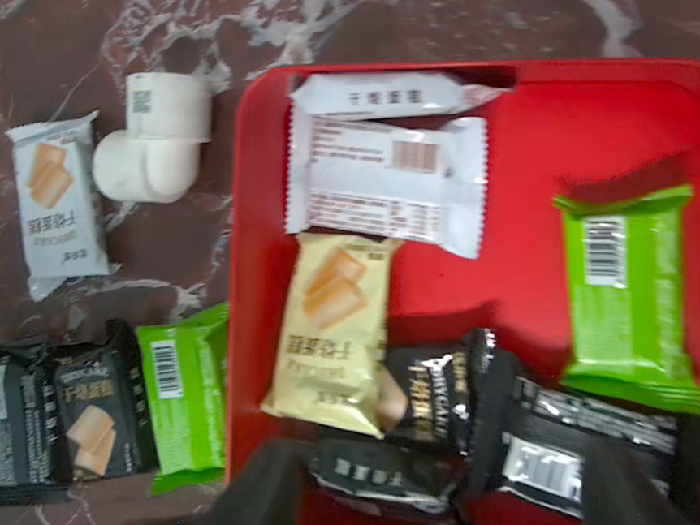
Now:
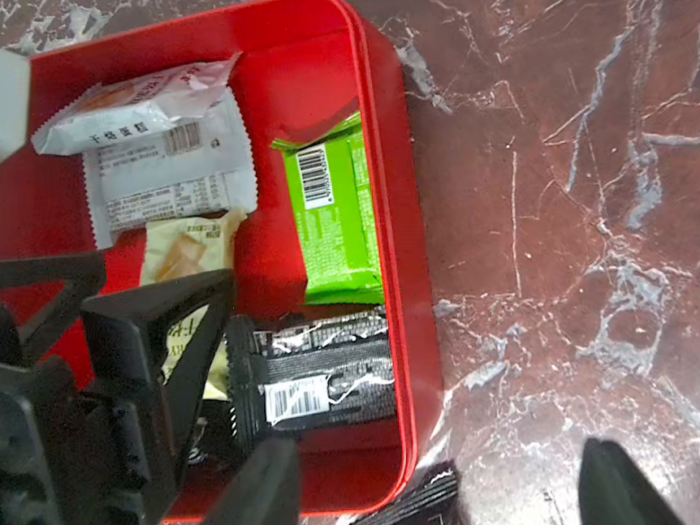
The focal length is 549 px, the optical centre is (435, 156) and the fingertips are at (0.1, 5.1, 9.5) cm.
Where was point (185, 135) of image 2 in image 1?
[419, 153]
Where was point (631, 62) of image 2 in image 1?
out of view
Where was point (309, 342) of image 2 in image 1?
[573, 417]
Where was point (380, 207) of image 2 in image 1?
out of view
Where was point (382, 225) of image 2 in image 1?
out of view
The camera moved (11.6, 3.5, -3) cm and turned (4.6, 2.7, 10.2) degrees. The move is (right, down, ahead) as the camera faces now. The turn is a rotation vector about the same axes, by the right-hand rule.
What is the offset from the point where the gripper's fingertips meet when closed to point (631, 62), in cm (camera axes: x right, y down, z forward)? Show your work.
Match in image 1: out of view, so can't triangulate
Depth by eye ≈ 24.3 cm
Right of the camera ≈ 8.7 cm
Down from the camera ≈ -3.9 cm
From the fingertips = (right, down, depth) − fingertips = (8.7, -3.9, 24.3) − (0.1, 5.1, 9.5) = (8.6, -9.0, 14.8) cm
Between the fingers? no
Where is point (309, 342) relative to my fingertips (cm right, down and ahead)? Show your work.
Match in image 1: (573, 417)
Lens distortion: small
Corrected for the turn = (573, 417) rotated by (-4.6, -2.7, -10.2) degrees = (600, 442)
Shift in x = 600 − 309 = 291 px
Pixels from centre = 600 − 435 = 165 px
Depth = (focal length × move right − pixels from centre × move ahead) / shift = (549 × 11.6 − 165 × (-3)) / 291 = (6368.4 − (-495)) / 291 = 6863.4 / 291 = 23.6 cm
Right of the camera ≈ -5.4 cm
Down from the camera ≈ 7.5 cm
From the fingertips = (right, down, depth) − fingertips = (-5.4, 7.5, 23.6) − (0.1, 5.1, 9.5) = (-5.5, 2.4, 14.1) cm
Between the fingers? no
